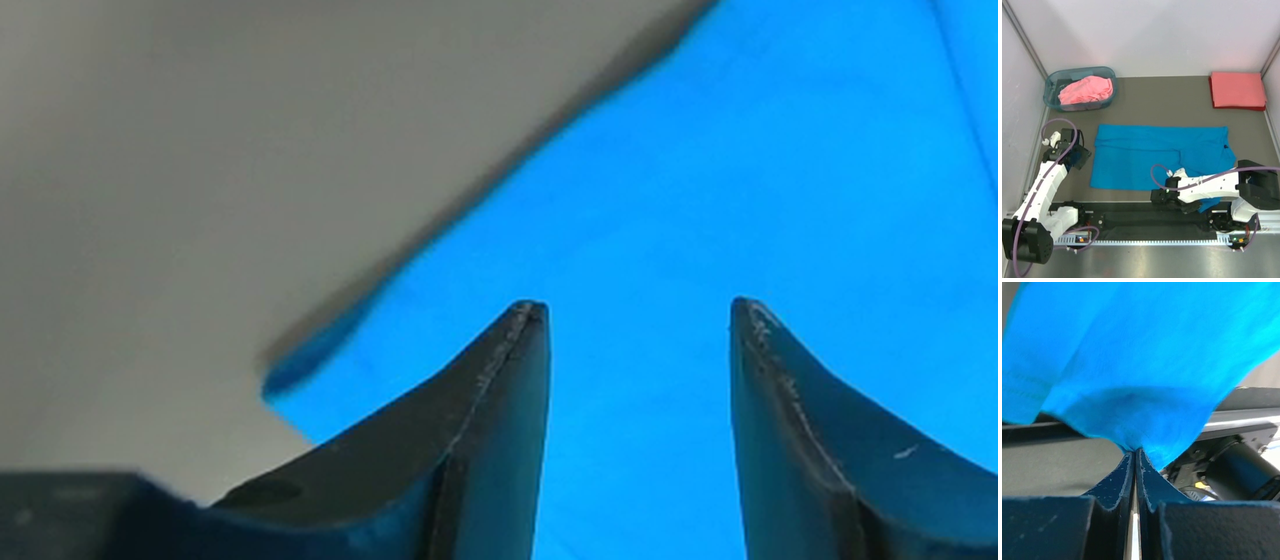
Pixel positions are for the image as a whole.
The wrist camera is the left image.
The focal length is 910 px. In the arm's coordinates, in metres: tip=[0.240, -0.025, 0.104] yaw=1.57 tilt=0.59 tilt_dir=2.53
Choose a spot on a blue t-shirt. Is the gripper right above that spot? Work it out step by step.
Blue t-shirt: pixel (922, 250)
Where the gripper would land: (508, 149)
Offset right in the picture ≈ 0.127 m
Offset up in the picture ≈ -0.049 m
Picture right, in the arm's axes = (cos(yaw), sin(yaw)) = (cos(1.57), sin(1.57)) = (0.001, 1.000)
Picture up, in the arm's axes = (-sin(yaw), cos(yaw)) = (-1.000, 0.001)
Move = offset right × picture right + offset up × picture up = 0.127 × (0.001, 1.000) + (-0.049) × (-1.000, 0.001) = (0.049, 0.127) m
Target = tip + move = (0.240, -0.025) + (0.049, 0.127) = (0.289, 0.102) m
Length of the move = √(0.049² + 0.127²) = 0.136 m
Lined up (within 0.02 m)? 0.136 ≥ 0.02, so no
